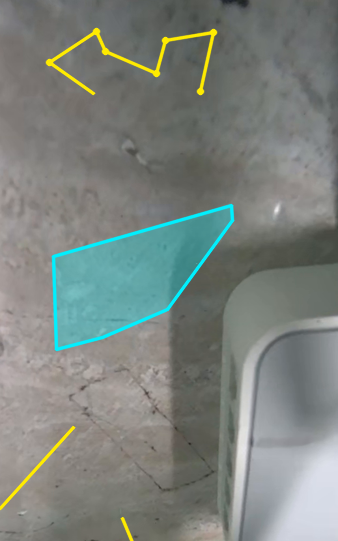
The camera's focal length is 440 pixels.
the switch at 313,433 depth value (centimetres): 9.8
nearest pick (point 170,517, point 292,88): point 292,88
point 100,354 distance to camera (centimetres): 11.2
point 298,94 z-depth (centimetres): 9.1
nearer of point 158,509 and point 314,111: point 314,111
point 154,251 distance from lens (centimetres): 10.1
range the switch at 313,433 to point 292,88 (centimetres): 7.0
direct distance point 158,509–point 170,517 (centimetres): 0.7
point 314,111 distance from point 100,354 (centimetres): 6.7
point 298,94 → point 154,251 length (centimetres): 3.8
